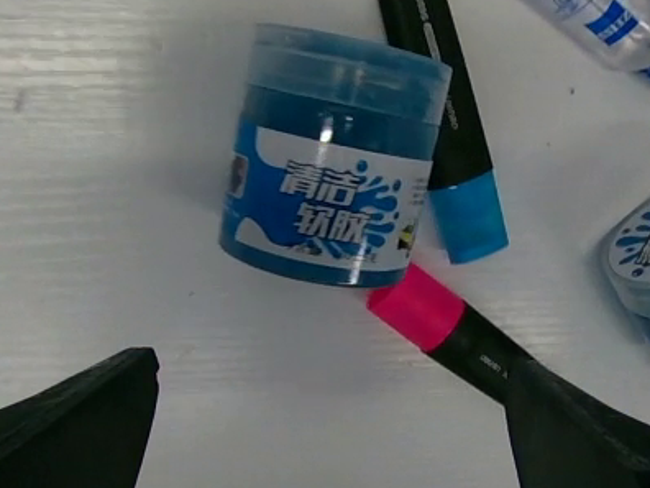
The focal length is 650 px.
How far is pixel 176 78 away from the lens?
22.9cm

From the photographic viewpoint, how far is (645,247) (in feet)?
0.847

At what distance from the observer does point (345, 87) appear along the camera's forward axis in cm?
18.3

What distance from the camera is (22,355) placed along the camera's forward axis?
0.790 feet

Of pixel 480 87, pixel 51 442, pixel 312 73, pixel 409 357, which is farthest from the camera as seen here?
pixel 409 357

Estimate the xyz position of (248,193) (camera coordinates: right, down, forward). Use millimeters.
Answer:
(-23, -15, 195)

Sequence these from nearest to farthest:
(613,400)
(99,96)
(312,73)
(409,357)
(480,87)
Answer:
1. (312,73)
2. (99,96)
3. (480,87)
4. (409,357)
5. (613,400)

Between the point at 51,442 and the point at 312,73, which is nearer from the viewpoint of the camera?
the point at 51,442

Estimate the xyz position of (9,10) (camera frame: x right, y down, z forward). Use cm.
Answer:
(-10.0, -7.4, 21.4)

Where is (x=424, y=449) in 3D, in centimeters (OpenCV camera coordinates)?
(4.6, 9.4, 28.8)

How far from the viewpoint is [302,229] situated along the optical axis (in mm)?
189

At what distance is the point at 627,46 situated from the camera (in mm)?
237

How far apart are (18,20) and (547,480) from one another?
0.678 ft

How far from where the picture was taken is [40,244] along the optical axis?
233 mm

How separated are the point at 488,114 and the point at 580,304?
0.099 meters

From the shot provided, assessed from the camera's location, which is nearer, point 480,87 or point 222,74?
point 222,74

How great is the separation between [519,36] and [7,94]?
0.605ft

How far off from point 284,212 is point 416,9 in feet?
0.307

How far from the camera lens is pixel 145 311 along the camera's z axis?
24.6 centimetres

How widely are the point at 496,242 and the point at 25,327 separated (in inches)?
7.14

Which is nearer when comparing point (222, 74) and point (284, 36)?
point (284, 36)

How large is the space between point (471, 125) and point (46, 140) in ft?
0.492

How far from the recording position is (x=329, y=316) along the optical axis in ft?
0.861
